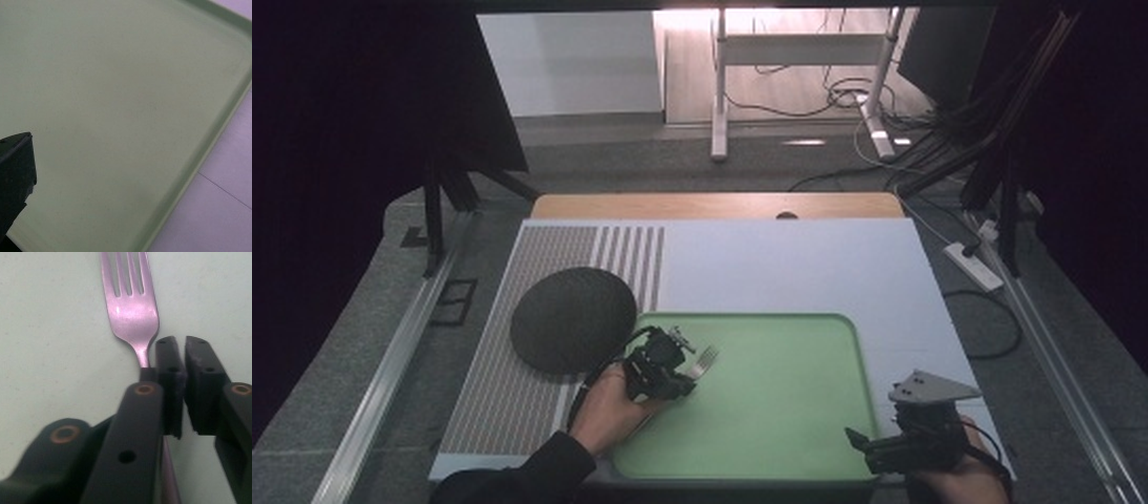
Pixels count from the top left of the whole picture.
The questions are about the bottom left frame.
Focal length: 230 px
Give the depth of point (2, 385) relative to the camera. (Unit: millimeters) 115mm.
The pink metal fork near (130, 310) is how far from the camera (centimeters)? 12cm.
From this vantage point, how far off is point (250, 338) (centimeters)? 12cm.
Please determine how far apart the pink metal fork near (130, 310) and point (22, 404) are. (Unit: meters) 0.07m.
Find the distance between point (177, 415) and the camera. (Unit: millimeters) 85mm.
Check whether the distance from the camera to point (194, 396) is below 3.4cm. No.
